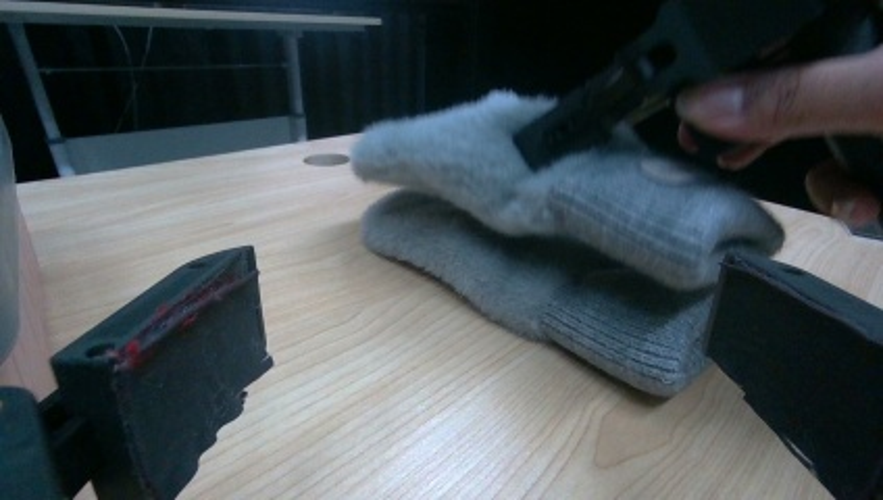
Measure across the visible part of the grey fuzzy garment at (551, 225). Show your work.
Physical size ≈ 9.0 cm
Opposite edges: (500, 322), (591, 150)
Apparent size = √((591 - 500)² + (322 - 150)²) = 195 px
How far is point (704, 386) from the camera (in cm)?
19.1
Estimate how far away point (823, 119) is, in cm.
13.7
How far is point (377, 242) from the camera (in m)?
0.283
